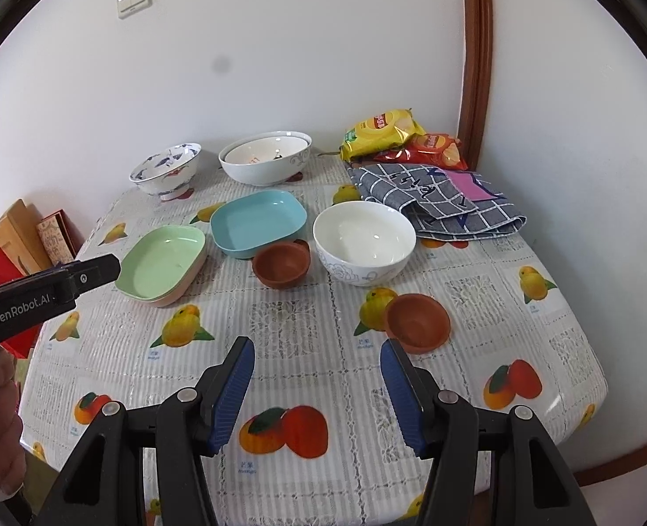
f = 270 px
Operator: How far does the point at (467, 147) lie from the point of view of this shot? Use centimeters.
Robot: 63.4 centimeters
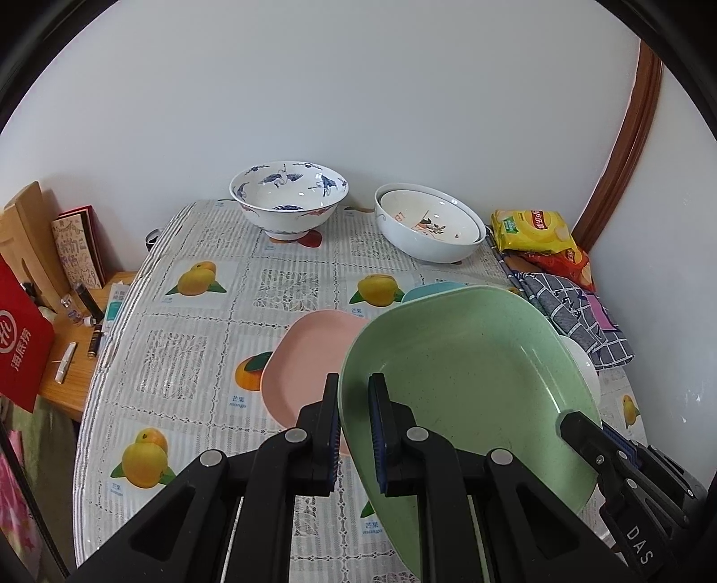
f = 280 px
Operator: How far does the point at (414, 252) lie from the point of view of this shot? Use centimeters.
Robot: 39.9 centimeters
